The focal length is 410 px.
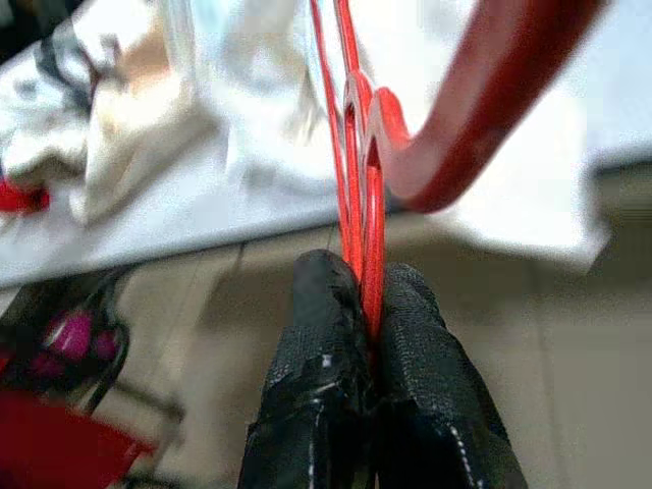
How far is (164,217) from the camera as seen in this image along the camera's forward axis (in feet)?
1.142

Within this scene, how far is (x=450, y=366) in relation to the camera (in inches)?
2.41

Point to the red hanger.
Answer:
(357, 142)

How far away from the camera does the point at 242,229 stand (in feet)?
0.919

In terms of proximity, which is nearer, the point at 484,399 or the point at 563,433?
the point at 484,399

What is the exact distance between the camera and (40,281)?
404 mm

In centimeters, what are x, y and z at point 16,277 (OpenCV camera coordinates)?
(-31.9, 4.0, 42.1)

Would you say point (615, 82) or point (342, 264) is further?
point (615, 82)

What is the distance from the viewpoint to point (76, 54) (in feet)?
1.572

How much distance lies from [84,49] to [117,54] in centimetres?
9.6

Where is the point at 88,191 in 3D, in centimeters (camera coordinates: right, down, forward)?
(-23.5, -4.8, 40.4)

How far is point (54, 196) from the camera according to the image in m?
0.498

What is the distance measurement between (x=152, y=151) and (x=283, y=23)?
0.226 m

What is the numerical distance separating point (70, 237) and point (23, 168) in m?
0.090

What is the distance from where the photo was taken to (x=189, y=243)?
0.302 metres

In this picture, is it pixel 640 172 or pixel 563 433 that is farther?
pixel 563 433

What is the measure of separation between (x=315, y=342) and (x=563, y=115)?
210mm

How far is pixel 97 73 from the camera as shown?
0.449 meters
